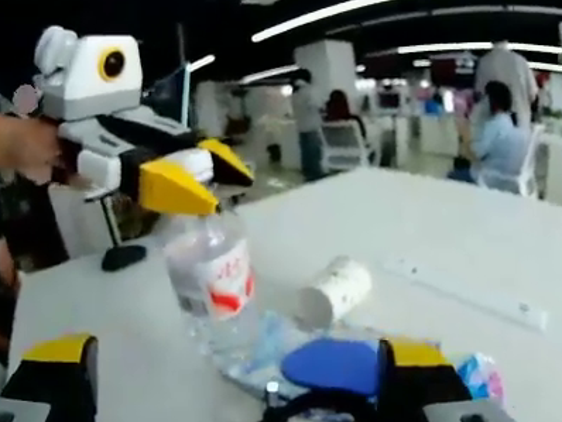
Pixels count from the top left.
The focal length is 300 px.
Prompt: What's the camera's distance to the spot at (383,155) (inches)? No need to be exact. Number only.
Response: 132

Prompt: How far is the spot at (350,285) beyond the spot at (112,48) as seen from the camera (inches)? No need to be exact. Number only.
Response: 6

Prompt: So which is further, the spot at (332,54) or the spot at (370,339)?
Response: spot at (332,54)

Prompt: Guess how far the spot at (242,415) is from the lens. Report lengths in inches. No need to be exact. Number only.
Response: 9

Prompt: Find the distance between the spot at (432,147) and the camera. Report lengths in inches. No need to be exact. Number only.
Response: 165

Prompt: Between the spot at (112,48) and the spot at (242,415), what's the distance (inches)? No need to be exact. Number only.
Response: 13

